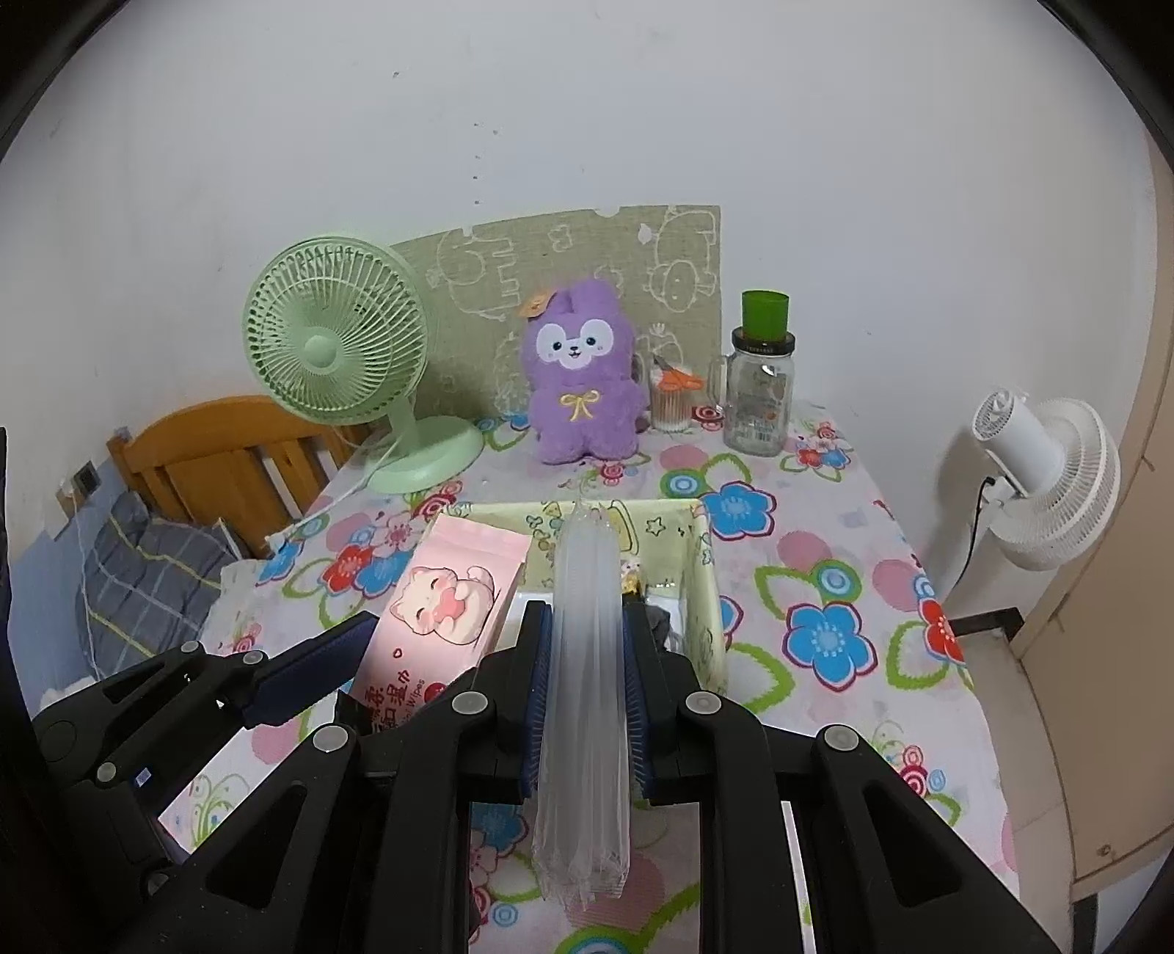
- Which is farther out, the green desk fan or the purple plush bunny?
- the purple plush bunny
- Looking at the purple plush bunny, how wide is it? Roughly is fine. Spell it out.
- twelve centimetres
